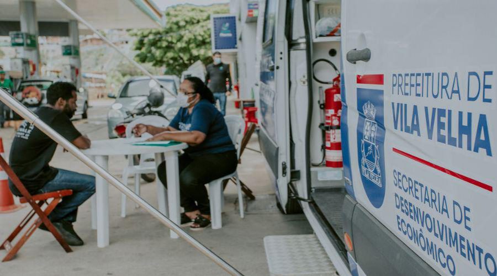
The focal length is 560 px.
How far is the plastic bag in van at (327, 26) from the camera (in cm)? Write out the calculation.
Edge pixels: (315, 26), (340, 26)
Physical span ~ 19.9 cm
Apparent span = 340 - 315 = 25 px
Distance from the camera = focal length * physical span / apparent span = 560 * 19.9 / 25 = 445.8 cm
